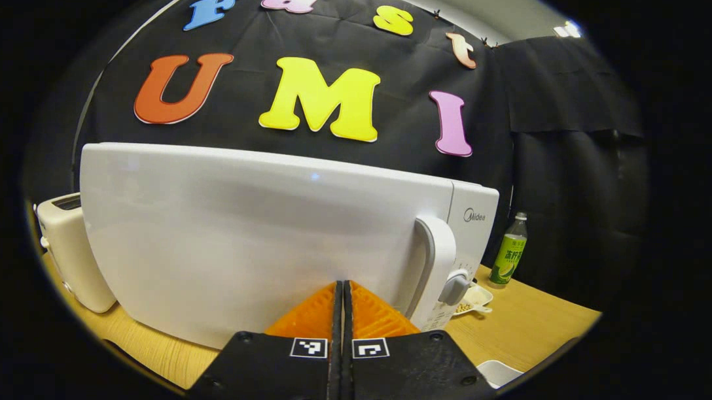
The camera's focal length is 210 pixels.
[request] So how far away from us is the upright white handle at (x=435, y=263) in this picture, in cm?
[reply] 12.9 cm from the camera.
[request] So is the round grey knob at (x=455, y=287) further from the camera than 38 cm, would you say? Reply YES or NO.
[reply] NO
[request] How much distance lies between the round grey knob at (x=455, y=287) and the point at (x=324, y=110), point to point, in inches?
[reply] The distance is about 23.1 in.
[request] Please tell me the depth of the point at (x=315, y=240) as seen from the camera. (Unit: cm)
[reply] It's about 13.2 cm away.
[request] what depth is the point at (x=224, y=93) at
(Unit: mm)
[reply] Estimated at 437 mm.
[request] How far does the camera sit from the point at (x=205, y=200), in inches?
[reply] Estimated at 4.1 in.
